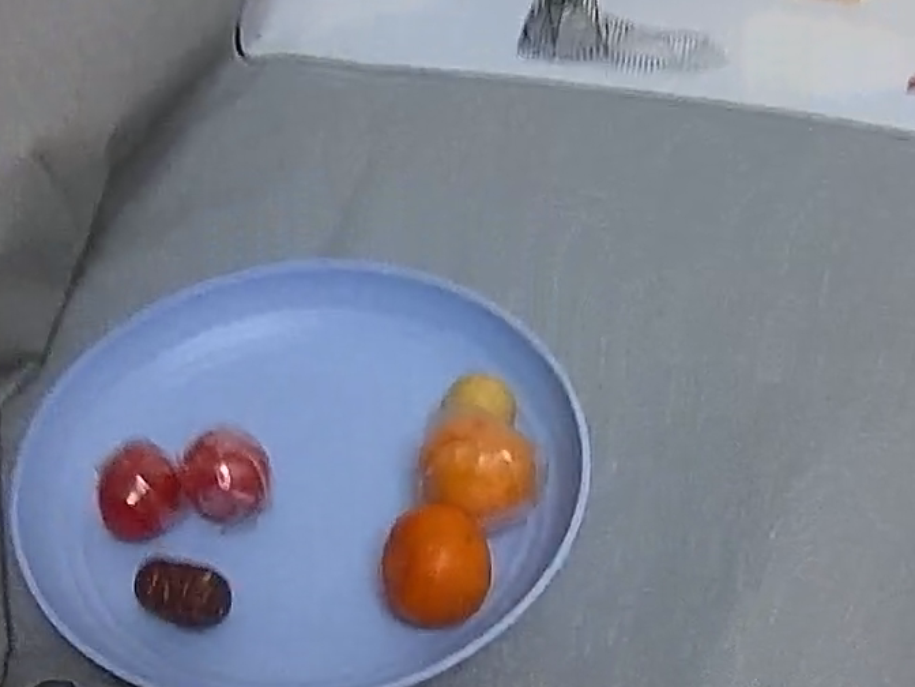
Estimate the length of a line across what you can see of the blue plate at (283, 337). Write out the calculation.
Actual span ≈ 19.8 cm
Opposite edges: (21, 573), (577, 403)
Span in pixels = √((577 − 21)² + (573 − 403)²) = 581 px
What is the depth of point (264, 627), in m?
0.325
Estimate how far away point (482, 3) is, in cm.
60.6
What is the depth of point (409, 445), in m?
0.370
